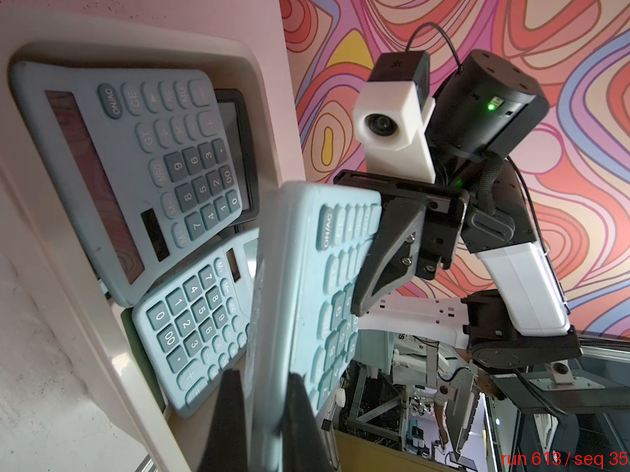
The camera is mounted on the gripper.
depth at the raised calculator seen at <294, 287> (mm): 90
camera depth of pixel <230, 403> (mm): 76
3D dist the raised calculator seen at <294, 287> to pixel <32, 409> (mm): 276
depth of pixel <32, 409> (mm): 206
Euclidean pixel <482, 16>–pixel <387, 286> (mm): 611
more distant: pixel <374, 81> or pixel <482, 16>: pixel <482, 16>
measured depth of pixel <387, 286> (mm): 200
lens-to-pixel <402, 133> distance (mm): 187
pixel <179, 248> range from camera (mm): 191
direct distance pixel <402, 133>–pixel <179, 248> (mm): 167
